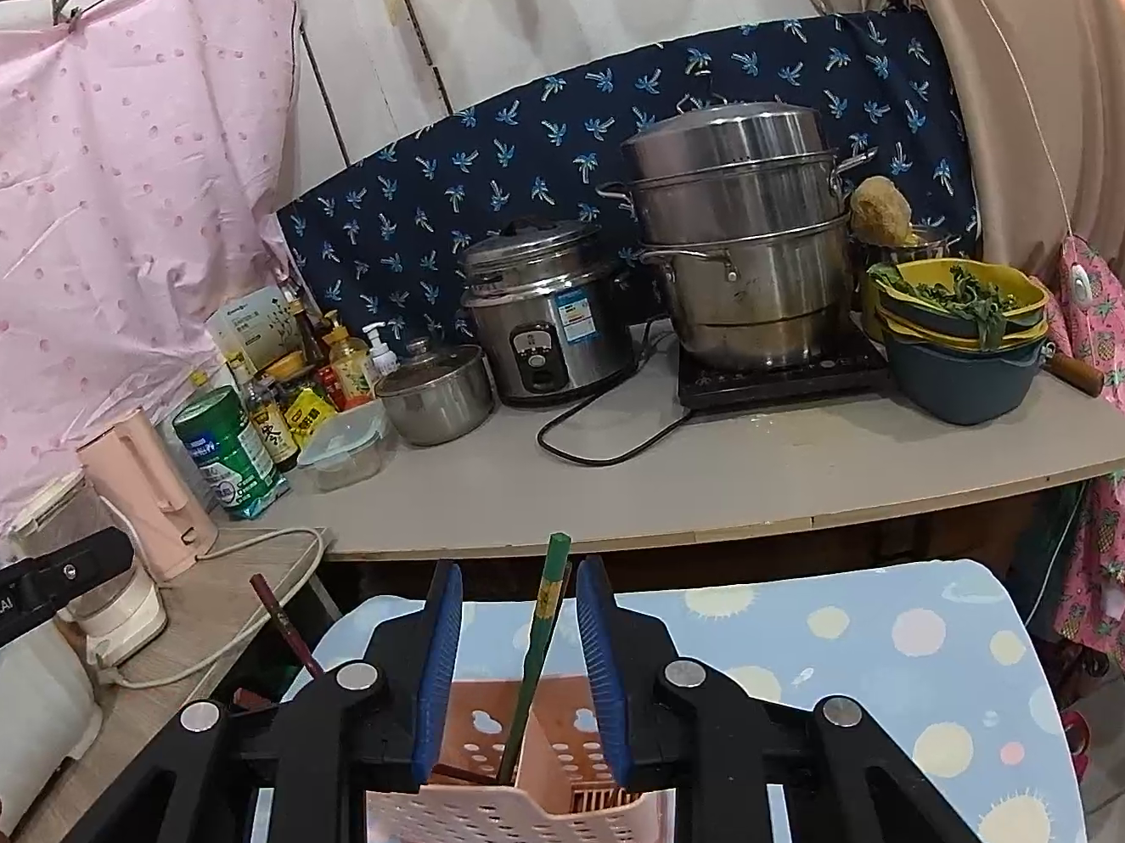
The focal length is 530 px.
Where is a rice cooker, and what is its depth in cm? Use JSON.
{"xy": [546, 283], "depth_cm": 72.5}
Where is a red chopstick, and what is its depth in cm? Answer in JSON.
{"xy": [300, 648], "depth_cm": 27.3}
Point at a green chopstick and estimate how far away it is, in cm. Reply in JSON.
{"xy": [555, 564], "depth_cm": 21.7}
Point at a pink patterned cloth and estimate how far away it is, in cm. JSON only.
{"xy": [131, 123], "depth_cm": 67.6}
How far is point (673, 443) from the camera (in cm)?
61.9
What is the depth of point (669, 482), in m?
0.551
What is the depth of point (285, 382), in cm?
96.3
